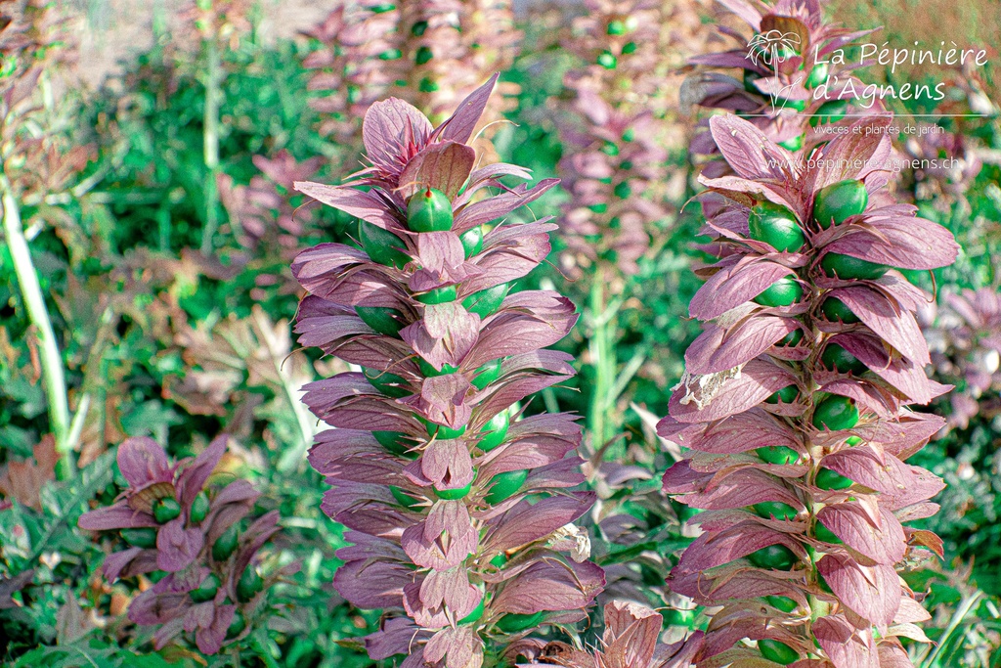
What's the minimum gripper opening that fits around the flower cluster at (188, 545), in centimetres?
It's about 8.7 centimeters across.
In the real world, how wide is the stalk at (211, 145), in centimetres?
About 1.1 centimeters across.
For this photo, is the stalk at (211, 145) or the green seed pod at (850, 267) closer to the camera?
Looks like the green seed pod.
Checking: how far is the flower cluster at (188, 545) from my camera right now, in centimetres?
Somewhere near 39.8 centimeters.
